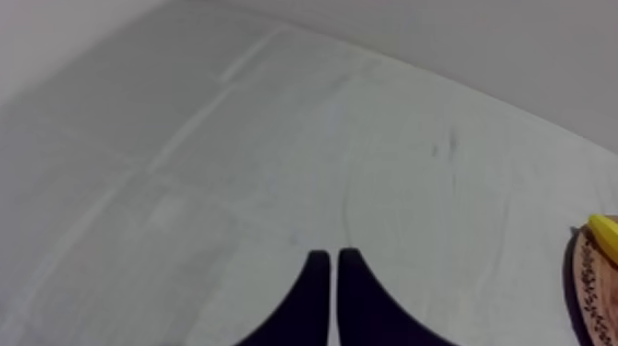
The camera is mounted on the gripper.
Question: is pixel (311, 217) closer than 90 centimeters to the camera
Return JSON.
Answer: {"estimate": true}

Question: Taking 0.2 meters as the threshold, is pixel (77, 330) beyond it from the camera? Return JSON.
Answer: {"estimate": true}

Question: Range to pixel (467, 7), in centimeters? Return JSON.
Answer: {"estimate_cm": 58.3}

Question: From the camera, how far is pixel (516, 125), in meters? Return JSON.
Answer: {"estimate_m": 0.594}

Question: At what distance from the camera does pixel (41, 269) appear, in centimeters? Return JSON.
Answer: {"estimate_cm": 28.1}

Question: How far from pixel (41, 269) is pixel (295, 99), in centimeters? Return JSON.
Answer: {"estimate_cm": 34.7}

